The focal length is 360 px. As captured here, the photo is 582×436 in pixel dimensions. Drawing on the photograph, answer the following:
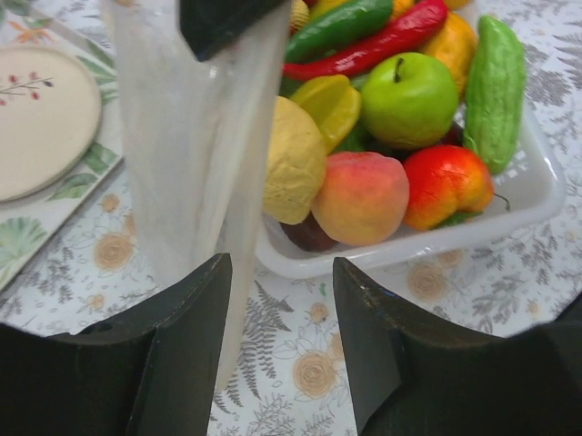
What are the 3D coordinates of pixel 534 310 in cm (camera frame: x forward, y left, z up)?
(36.2, -25.7, -9.1)

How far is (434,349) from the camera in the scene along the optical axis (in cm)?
5.1

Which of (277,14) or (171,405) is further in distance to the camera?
(277,14)

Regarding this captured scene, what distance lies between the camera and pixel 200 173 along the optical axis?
5.40 inches

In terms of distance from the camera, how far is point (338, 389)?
13.13 inches

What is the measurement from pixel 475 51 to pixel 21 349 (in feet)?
1.256

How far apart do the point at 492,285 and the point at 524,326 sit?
49 mm

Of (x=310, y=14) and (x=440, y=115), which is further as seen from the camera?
(x=310, y=14)

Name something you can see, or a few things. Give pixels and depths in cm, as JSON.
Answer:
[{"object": "zip-top bag", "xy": [195, 136], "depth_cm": 13.0}, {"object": "white tray", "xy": [536, 181], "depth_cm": 30.2}]

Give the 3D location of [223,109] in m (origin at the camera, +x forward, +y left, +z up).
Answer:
(0.118, 0.020, 0.037)

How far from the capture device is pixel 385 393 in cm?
7.3

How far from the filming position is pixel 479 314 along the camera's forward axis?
0.359 meters

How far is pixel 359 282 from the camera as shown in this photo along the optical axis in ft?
0.358

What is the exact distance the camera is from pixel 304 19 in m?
0.312

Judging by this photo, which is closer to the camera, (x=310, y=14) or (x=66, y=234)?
(x=310, y=14)

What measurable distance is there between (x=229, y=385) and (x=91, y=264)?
0.611ft

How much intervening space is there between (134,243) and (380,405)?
0.346 metres

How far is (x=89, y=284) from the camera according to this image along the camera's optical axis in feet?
1.174
